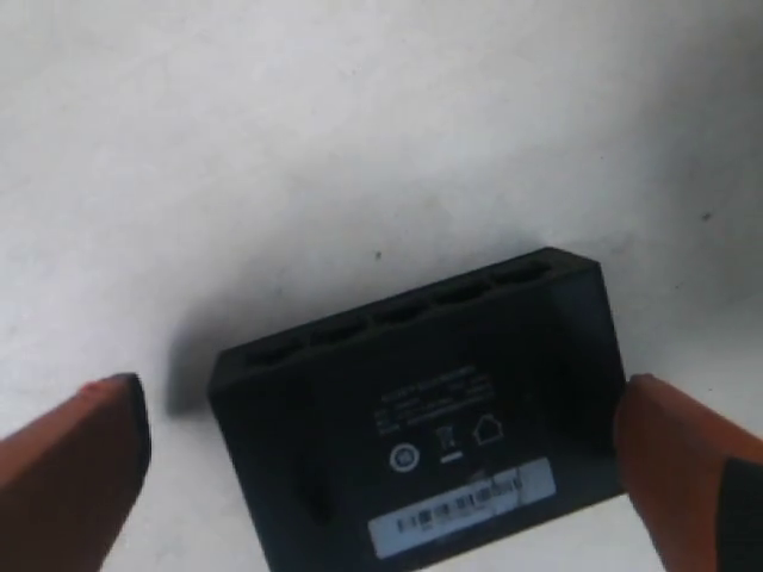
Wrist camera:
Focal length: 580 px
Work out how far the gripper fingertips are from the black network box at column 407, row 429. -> The fingertips are 0.005 metres from the black network box at column 407, row 429.
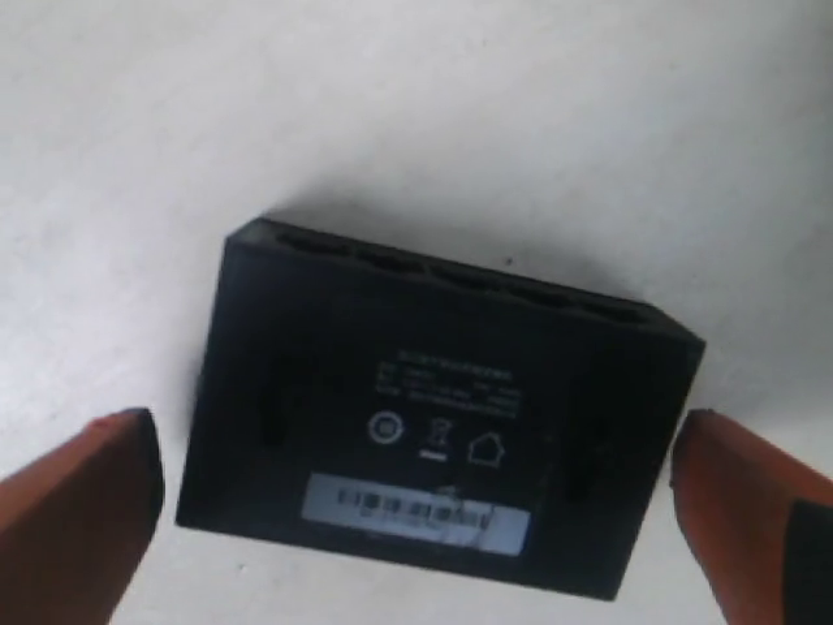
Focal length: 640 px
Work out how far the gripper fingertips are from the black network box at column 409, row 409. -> The fingertips are 0.016 metres from the black network box at column 409, row 409.
